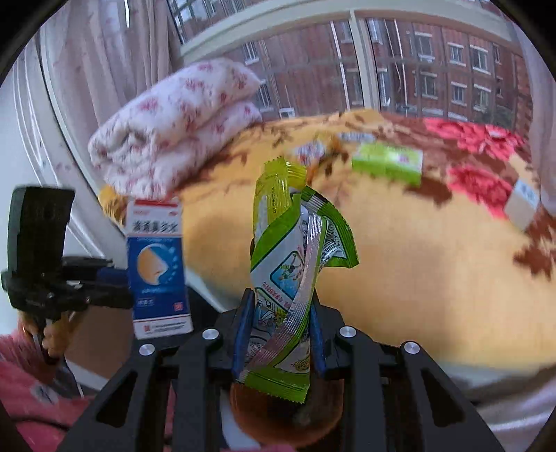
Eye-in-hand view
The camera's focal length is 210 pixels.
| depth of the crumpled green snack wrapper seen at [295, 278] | 4 in. |
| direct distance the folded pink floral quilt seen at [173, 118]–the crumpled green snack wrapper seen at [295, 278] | 22 in. |
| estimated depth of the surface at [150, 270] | 6 in. |
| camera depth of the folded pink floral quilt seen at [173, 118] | 17 in. |
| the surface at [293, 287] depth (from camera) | 4 in. |
